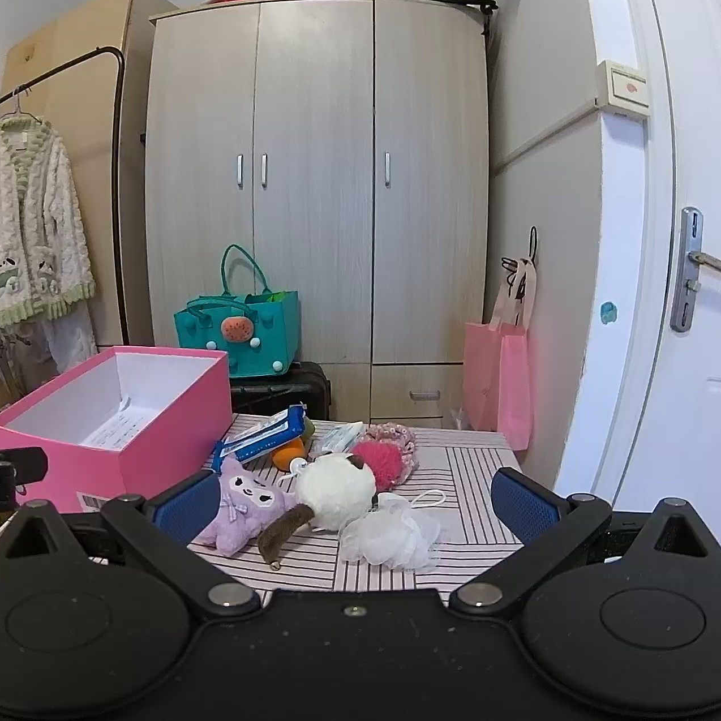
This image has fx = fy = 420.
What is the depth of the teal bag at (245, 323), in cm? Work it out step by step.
Actual size ≈ 28.1 cm
Edge pixels: (210, 296), (292, 360)
Size in pixels = √((292 - 210)² + (360 - 296)²) = 104 px
Distance = focal length · actual size / size in pixels = 420 · 28.1 / 104 = 113.5 cm
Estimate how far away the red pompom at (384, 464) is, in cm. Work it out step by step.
Actual size ≈ 5.5 cm
Edge pixels: (369, 441), (396, 481)
Size in pixels = √((396 - 369)² + (481 - 441)²) = 48 px
Distance = focal length · actual size / size in pixels = 420 · 5.5 / 48 = 48.1 cm
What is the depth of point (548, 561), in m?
0.066
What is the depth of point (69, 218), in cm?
108.1
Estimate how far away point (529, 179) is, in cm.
88.7
